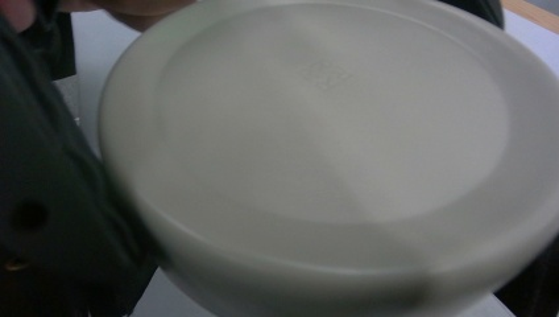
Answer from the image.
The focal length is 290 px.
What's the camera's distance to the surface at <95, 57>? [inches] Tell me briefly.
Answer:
Approximately 11.5 inches.
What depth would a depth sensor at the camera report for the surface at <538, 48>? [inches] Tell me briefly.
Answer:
12.6 inches or so.
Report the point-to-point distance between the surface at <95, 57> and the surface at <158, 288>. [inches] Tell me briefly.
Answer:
About 9.9 inches apart.
